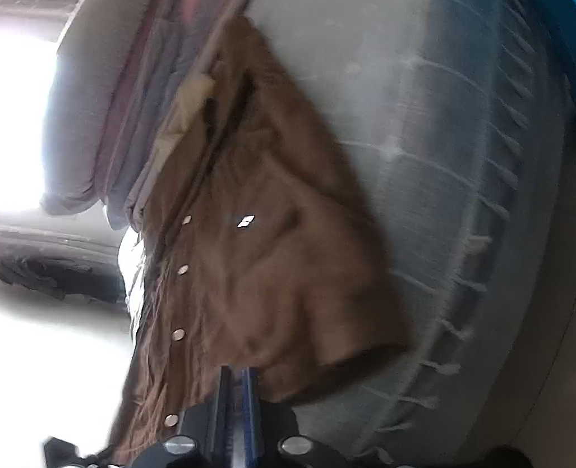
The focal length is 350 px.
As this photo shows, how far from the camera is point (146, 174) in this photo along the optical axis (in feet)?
3.362

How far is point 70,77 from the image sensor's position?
76.2cm

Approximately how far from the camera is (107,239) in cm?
248.1

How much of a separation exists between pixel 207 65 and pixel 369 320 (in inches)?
34.59

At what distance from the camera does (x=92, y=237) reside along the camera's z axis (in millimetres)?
2404

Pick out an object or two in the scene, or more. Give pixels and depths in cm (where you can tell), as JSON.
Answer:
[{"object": "cushion", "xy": [432, 141], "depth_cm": 22.5}, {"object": "jacket", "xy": [265, 253]}]

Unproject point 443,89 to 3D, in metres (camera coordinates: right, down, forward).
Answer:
(0.117, -0.111, 0.224)

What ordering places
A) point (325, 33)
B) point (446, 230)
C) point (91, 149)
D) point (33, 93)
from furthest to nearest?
1. point (33, 93)
2. point (91, 149)
3. point (325, 33)
4. point (446, 230)

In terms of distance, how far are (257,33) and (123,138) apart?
0.640 metres

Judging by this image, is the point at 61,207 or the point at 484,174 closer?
the point at 484,174

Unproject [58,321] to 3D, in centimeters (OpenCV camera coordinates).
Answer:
(-160.3, 56.2, 197.3)

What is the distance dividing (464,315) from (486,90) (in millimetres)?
175

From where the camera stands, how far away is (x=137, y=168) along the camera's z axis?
1.045 metres

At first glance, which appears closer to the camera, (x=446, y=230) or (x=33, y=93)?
(x=446, y=230)

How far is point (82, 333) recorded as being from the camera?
1.998 m

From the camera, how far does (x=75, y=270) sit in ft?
7.442

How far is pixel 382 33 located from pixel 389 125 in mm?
101

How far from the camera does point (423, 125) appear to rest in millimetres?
228
